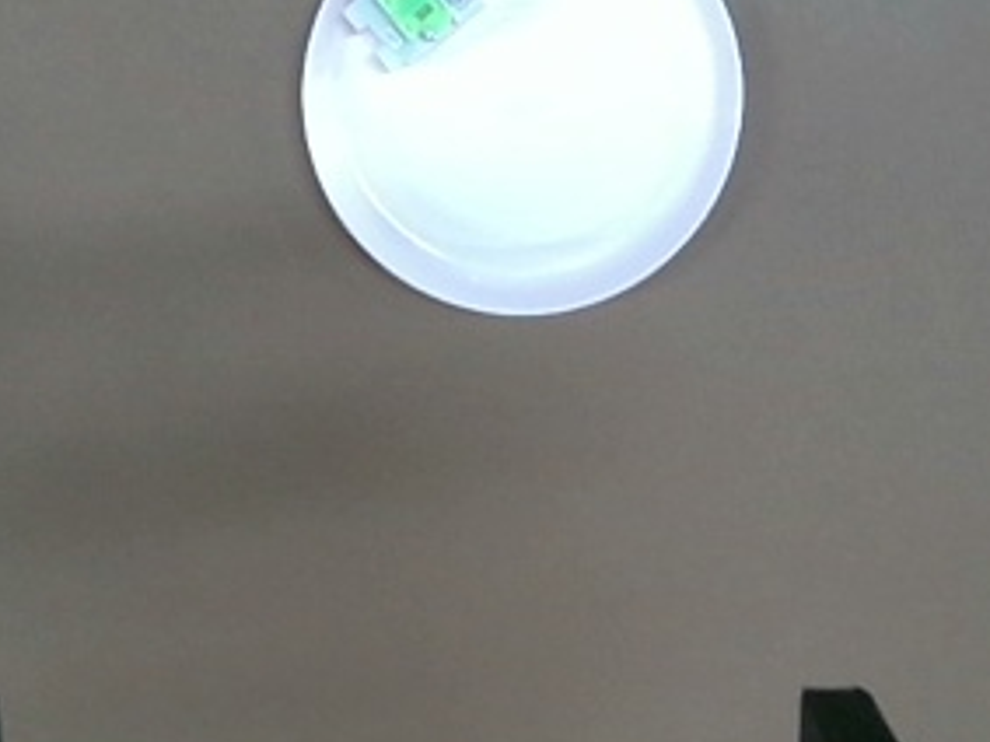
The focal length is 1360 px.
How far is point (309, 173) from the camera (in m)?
0.592
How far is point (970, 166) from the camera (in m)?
0.587
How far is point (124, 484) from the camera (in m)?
0.613
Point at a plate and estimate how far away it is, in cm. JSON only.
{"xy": [526, 169], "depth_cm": 58.8}
